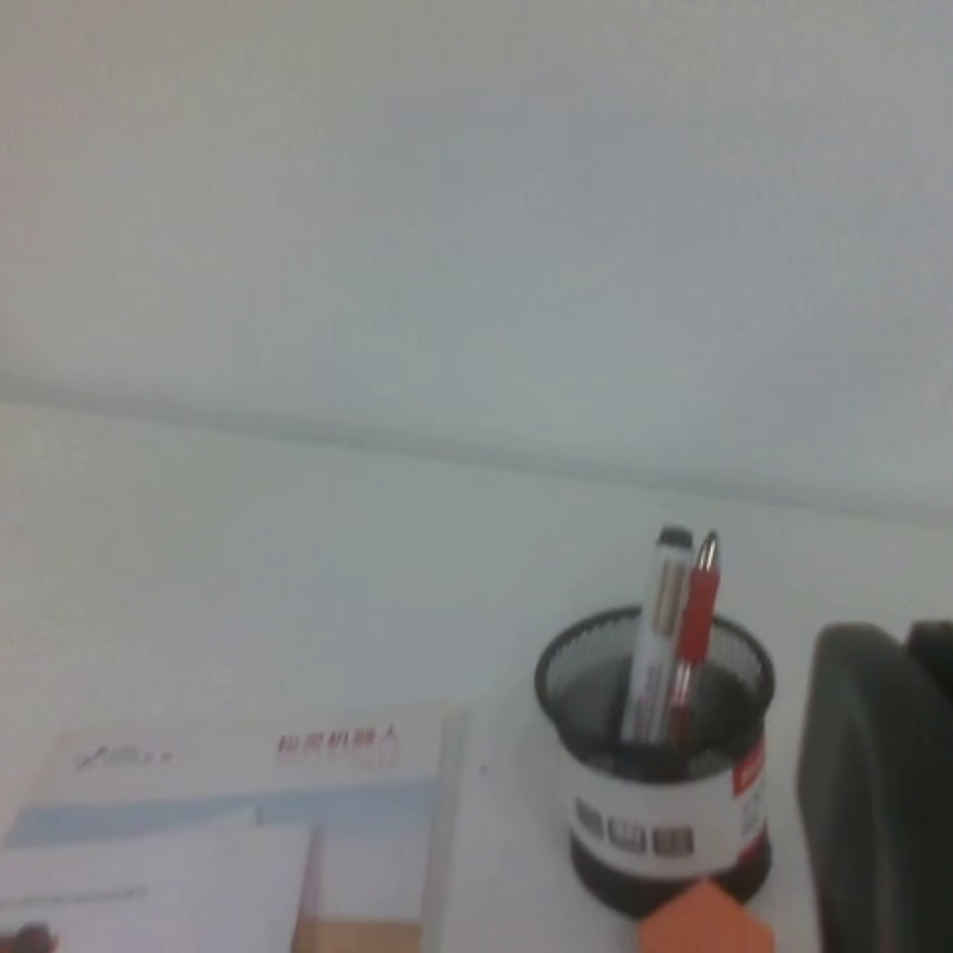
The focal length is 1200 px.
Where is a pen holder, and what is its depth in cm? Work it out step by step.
Position in the image: (666, 815)
Edge pixels: (564, 772), (762, 741)
Apparent span = sqrt((762 - 564)**2 + (772 - 741)**2) = 200 px
Actual span ~ 7.6 cm
Distance from the camera = focal length * actual span / apparent span = 1200 * 7.6 / 200 = 45.6 cm
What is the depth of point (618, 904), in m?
0.493
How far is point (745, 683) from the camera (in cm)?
47.6
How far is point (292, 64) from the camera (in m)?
0.759
